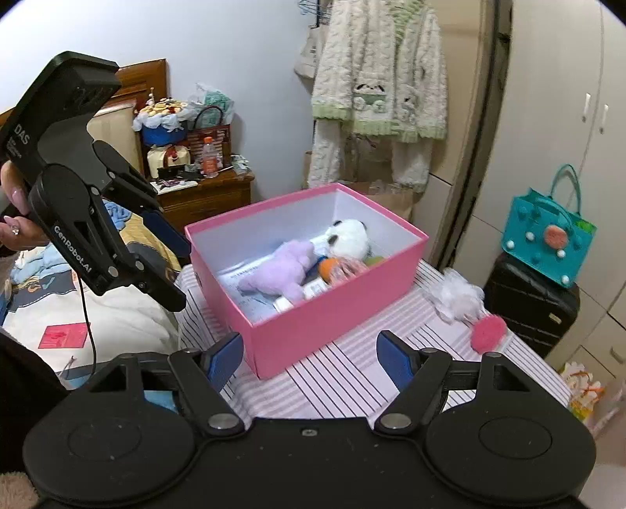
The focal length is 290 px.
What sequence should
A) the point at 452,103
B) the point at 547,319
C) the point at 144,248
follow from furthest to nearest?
the point at 452,103 > the point at 144,248 > the point at 547,319

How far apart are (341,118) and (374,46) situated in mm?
310

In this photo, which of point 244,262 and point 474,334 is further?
point 244,262

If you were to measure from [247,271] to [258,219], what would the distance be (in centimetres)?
8.9

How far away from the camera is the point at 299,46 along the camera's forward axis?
3.912 ft

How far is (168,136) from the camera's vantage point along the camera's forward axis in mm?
1023

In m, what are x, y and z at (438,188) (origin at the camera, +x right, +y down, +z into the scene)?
(0.611, -0.397, 1.245)

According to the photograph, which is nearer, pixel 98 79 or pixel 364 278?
pixel 98 79

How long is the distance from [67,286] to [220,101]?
1.000 meters

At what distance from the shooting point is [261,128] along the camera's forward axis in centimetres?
142.1

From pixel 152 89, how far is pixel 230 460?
1439 mm

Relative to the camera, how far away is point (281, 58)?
120.2cm

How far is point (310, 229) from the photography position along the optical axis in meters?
0.538

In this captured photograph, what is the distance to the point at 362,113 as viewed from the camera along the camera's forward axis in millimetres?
912

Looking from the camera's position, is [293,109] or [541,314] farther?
[293,109]

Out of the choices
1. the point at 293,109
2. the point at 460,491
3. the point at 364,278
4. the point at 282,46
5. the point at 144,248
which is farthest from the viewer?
the point at 293,109

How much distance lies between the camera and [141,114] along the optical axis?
0.912 metres

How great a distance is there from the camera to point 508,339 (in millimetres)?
391

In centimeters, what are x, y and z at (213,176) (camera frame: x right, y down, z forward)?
(-40.0, -39.7, 112.6)

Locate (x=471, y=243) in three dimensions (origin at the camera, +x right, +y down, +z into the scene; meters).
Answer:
(0.676, -0.118, 1.079)

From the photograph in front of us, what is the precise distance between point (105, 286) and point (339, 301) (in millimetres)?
242

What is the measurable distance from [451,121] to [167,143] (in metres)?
1.225

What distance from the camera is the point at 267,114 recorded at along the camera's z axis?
54.46 inches
